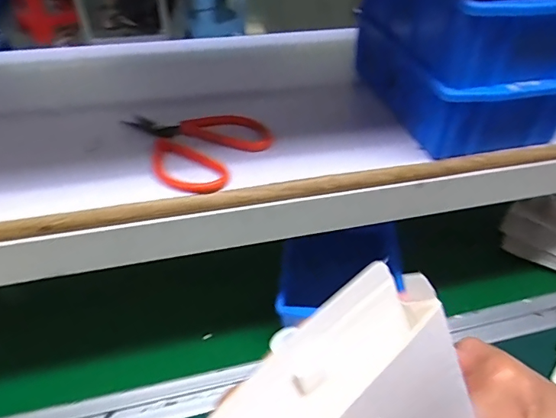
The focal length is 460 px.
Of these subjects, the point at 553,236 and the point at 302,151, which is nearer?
the point at 302,151

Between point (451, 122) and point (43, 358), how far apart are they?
494 millimetres

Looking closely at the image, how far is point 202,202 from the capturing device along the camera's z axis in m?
0.34

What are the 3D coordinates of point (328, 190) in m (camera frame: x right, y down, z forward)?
(0.039, -0.014, 0.354)

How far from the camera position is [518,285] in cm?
57.2

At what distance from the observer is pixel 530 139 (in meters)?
0.37

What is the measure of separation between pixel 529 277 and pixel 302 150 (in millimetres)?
361

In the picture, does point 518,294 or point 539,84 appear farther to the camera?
point 518,294

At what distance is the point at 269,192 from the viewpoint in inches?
13.44

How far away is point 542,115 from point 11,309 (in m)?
0.56

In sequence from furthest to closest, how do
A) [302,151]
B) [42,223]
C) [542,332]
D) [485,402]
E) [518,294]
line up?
[518,294]
[542,332]
[302,151]
[42,223]
[485,402]

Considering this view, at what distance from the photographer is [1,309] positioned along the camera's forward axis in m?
0.52

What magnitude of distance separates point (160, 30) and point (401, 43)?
2.59 metres

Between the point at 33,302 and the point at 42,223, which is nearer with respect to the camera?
the point at 42,223

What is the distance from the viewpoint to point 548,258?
1.835 ft

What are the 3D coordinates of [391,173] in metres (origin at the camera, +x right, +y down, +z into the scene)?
(0.090, -0.028, 0.357)

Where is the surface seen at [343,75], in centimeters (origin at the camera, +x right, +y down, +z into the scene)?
(7.4, -15.0, 51.3)

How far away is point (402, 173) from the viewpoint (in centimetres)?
36.1

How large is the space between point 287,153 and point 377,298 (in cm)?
30.5

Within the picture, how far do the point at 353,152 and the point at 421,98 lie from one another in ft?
0.26

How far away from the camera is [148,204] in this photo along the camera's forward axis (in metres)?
0.33

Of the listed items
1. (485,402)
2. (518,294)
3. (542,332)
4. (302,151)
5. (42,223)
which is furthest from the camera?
(518,294)

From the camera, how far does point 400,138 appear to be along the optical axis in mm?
393
